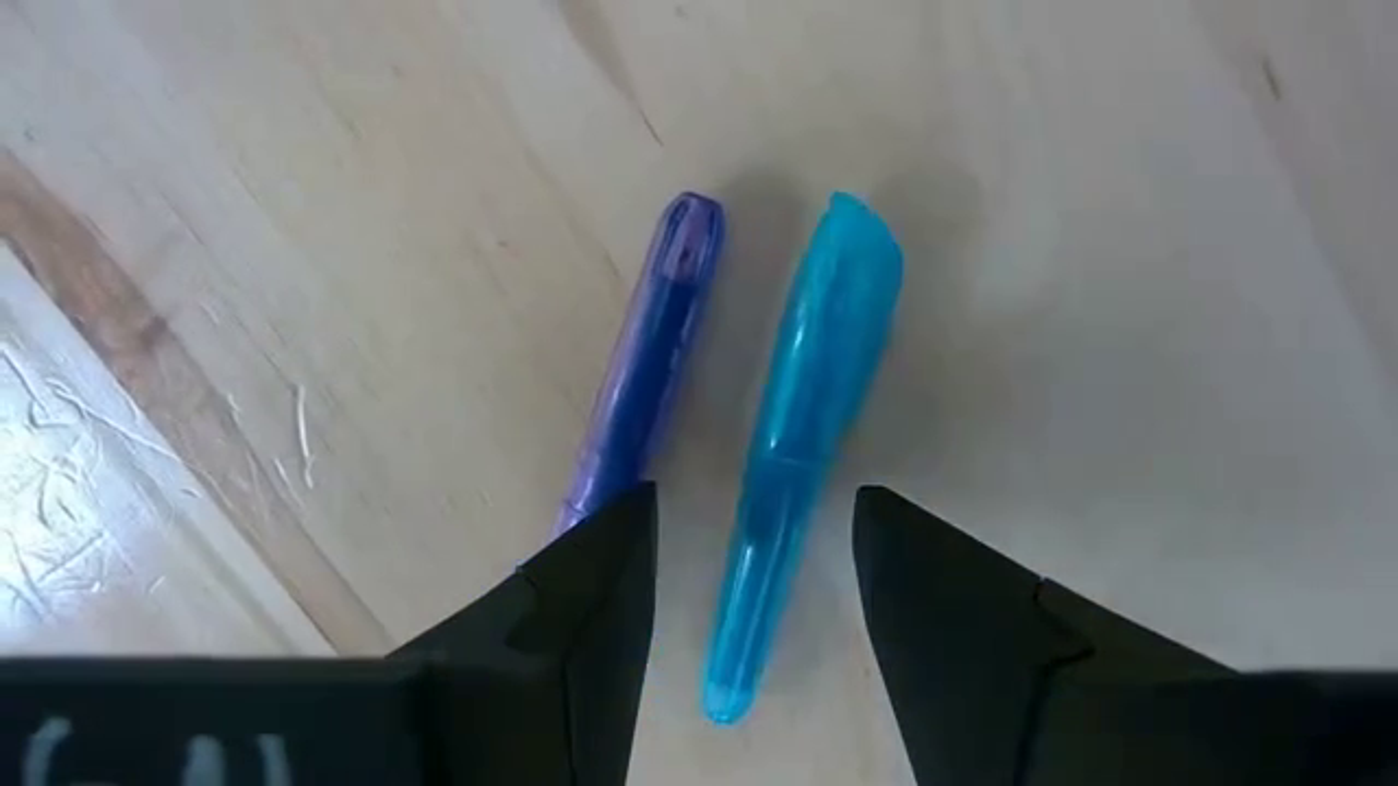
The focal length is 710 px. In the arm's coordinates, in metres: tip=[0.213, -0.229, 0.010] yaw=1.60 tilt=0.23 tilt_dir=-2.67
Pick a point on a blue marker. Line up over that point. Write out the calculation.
Blue marker: at (798, 446)
Going straight down, the gripper lands at: (769, 513)
Offset right in the picture ≈ 0.004 m
Offset up in the picture ≈ 0.011 m
Picture right, in the arm's axes = (cos(yaw), sin(yaw)) = (cos(1.60), sin(1.60)) = (-0.029, 1.000)
Picture up, in the arm's axes = (-sin(yaw), cos(yaw)) = (-1.000, -0.029)
Move = offset right × picture right + offset up × picture up = 0.004 × (-0.029, 1.000) + 0.011 × (-1.000, -0.029) = (-0.011, 0.004) m
Target = tip + move = (0.213, -0.229) + (-0.011, 0.004) = (0.202, -0.225) m
Distance to move = √((-0.011)² + 0.004²) = 0.012 m
Lined up to begin with (within 0.02 m)? 0.012 < 0.02, so yes
